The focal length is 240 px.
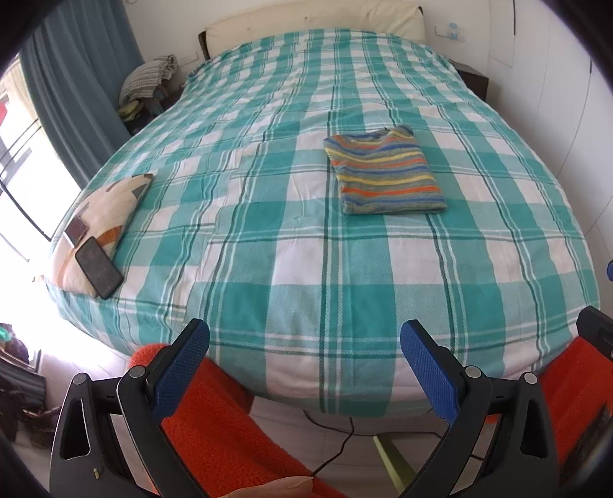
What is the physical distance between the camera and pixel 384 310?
0.29m

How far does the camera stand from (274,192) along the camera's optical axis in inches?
17.55

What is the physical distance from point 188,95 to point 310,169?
1485mm

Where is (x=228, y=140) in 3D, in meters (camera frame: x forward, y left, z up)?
(0.616, 0.221, 0.339)

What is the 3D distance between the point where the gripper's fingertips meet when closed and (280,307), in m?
0.20

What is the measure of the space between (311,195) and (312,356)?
279mm

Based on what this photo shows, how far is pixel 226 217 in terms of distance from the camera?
0.43 m

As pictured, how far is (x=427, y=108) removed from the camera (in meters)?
0.55

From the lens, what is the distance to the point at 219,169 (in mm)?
525

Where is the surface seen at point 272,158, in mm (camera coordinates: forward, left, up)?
(513, 72, 224)

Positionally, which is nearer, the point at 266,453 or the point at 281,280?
the point at 266,453

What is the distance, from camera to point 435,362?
0.234 feet

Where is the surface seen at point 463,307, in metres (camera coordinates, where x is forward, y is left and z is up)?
(0.266, -0.221, -0.073)

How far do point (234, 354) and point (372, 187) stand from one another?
0.35m

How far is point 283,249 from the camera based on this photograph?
0.37 meters

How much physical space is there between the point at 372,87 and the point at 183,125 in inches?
32.11

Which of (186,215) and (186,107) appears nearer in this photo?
(186,215)

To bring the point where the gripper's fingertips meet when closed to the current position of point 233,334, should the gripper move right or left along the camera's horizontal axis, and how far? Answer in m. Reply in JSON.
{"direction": "left", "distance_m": 0.099}

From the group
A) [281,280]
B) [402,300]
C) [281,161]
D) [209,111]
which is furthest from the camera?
[209,111]

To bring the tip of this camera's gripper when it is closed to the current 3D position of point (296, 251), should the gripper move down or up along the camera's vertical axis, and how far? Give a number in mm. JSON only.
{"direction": "up", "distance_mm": 40}

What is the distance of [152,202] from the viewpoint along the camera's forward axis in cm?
52.7

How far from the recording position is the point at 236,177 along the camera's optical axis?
48.9 cm

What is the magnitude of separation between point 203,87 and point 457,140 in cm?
163.0

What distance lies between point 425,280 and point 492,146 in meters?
0.47

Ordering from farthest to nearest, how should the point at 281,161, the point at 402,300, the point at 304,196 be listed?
1. the point at 281,161
2. the point at 304,196
3. the point at 402,300

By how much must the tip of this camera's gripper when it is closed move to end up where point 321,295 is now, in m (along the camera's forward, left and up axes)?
(0.187, -0.024, -0.021)

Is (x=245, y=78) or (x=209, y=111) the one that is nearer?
(x=209, y=111)
